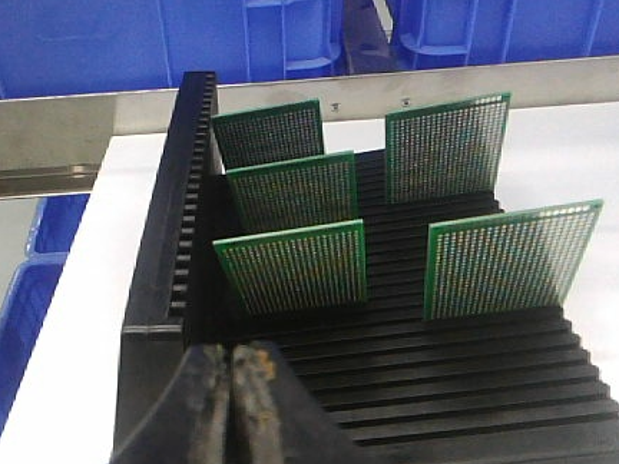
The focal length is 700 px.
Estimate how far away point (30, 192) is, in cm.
64.4
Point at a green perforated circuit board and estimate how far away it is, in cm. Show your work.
Pixel: (499, 262)
Edges: (427, 271), (584, 251)
Apparent span = sqrt((584 - 427)**2 + (271 - 251)**2) = 158 px
Real span ~ 6.2 cm
Depth = focal length * real span / apparent span = 700 * 6.2 / 158 = 27.5 cm
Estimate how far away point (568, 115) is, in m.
0.56
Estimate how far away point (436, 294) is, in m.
0.30
